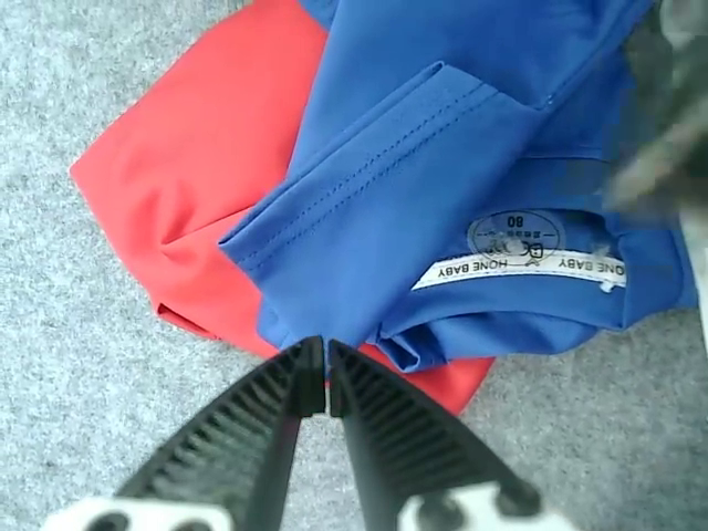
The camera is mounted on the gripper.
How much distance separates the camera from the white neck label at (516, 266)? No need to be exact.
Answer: 196mm
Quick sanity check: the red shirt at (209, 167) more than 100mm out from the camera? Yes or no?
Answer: yes
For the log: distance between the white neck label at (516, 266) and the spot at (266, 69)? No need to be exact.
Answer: 126mm
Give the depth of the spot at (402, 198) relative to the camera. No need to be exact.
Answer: 179mm
